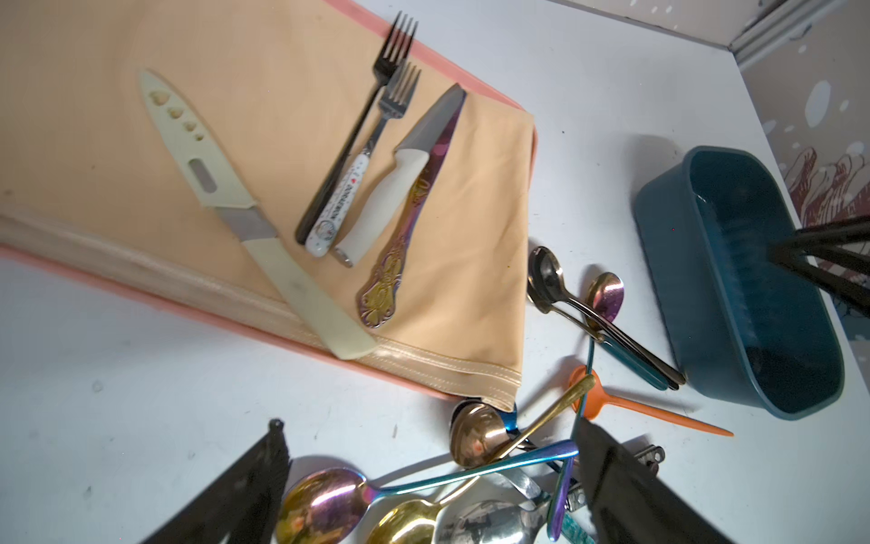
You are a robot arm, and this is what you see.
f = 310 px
Gripper needs to go left or right to reach the peach cloth at (267, 65)? Tell me briefly. -> From what I can see, left.
Give the sideways, vertical and forward/back distances from the fingertips to the white-handled knife at (388, 195). Answer in a sentence. -> Go 1.3 inches to the left, 1.1 inches up and 6.5 inches forward.
I'd like to know the vertical offset, gripper frame, from my fingers' line to the peach cloth at (267, 65). Tell me briefly. -> Around 4.4 inches up, I think.
Suppose you drive the end effector forward by 10 inches. Would you still come up short of the peach cloth at (267, 65)? -> No
